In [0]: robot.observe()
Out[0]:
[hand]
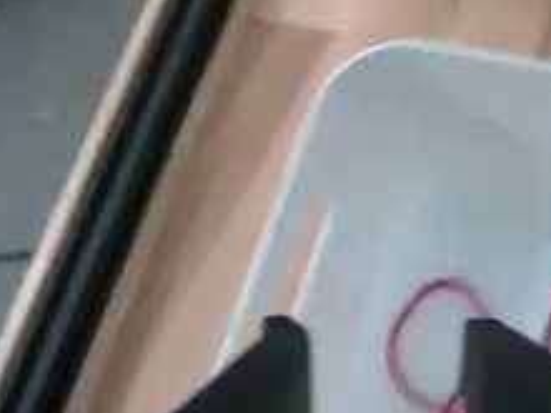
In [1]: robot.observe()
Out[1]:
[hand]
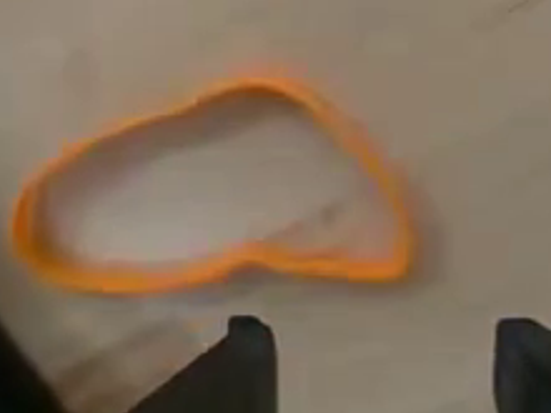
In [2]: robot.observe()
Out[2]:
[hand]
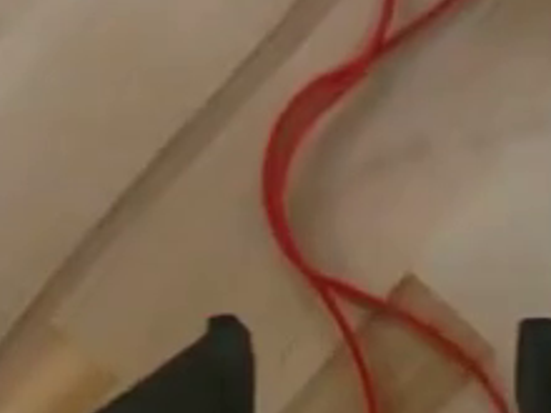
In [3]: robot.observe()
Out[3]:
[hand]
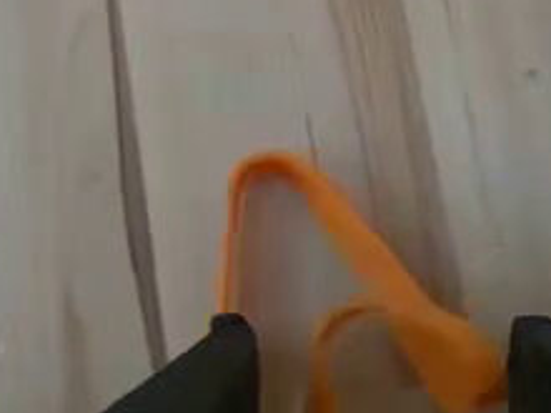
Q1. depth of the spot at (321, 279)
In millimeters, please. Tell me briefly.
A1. Around 114 millimetres.

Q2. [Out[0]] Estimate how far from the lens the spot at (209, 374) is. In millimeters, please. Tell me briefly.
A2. Approximately 297 millimetres.

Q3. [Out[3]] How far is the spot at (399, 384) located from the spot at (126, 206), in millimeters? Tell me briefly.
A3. Around 47 millimetres, point to point.

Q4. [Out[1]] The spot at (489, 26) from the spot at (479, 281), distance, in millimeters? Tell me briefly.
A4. Close to 45 millimetres.

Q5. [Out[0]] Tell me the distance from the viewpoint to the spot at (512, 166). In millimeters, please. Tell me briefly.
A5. About 258 millimetres.

